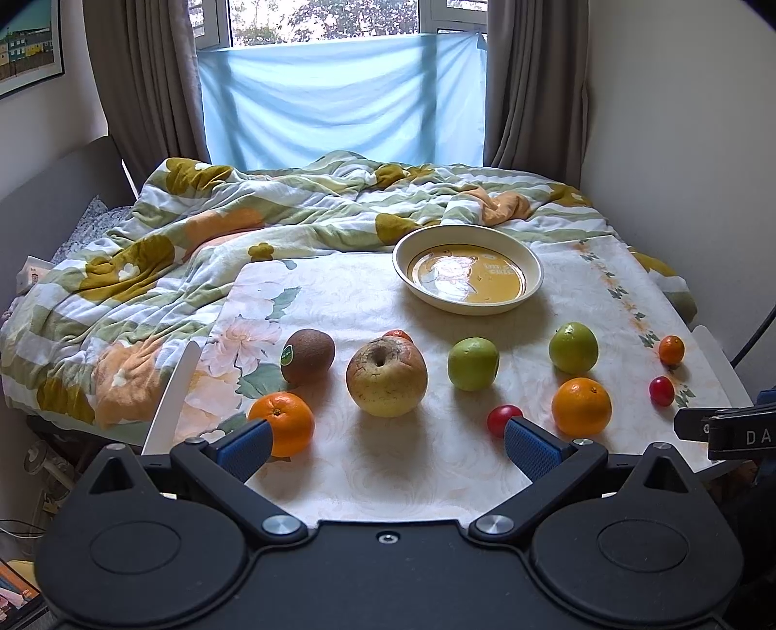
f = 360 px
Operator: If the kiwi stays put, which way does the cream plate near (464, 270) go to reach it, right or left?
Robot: left
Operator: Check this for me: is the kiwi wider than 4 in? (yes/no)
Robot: no
